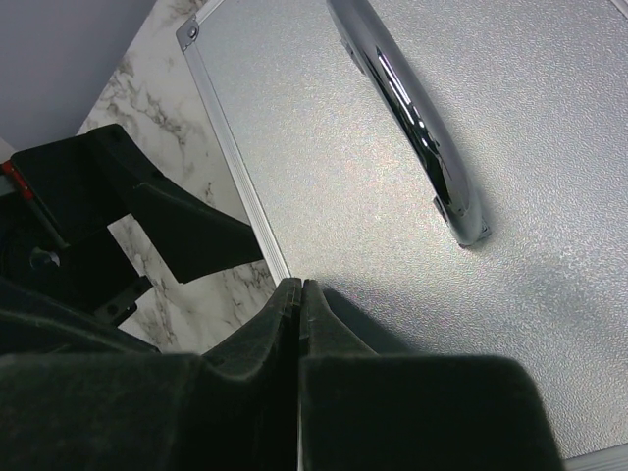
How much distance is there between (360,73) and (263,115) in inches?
1.91

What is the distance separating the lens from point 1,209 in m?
0.184

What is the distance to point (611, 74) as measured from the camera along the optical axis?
0.113m

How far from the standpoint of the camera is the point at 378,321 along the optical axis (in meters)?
0.140

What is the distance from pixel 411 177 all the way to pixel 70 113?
58.8cm

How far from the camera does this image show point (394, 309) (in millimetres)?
138

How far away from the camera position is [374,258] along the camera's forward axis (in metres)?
0.144

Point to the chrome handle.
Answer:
(412, 128)

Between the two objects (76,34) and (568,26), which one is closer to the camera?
(568,26)

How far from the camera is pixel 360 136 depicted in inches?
5.98

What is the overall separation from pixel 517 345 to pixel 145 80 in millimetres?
498

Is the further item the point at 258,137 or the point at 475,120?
the point at 258,137

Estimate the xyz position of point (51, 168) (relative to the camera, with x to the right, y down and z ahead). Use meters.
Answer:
(-0.136, -0.036, 0.195)

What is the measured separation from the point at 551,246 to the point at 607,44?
6.3 cm

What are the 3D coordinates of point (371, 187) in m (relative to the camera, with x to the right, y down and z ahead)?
(0.021, -0.019, 0.147)

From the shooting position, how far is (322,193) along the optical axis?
0.518 feet

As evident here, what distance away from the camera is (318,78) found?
0.163 meters

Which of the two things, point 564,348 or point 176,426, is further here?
point 564,348
